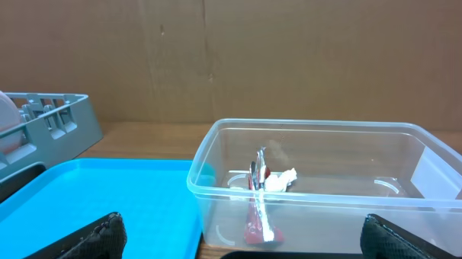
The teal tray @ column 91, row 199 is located 0.38 meters from the end effector's fingertips.
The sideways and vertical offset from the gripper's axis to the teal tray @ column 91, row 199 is 0.24 meters to the left and 0.18 meters down.
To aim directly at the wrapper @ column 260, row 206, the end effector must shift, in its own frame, down.
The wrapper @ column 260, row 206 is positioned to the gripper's right.
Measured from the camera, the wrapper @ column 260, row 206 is 0.25 meters away.
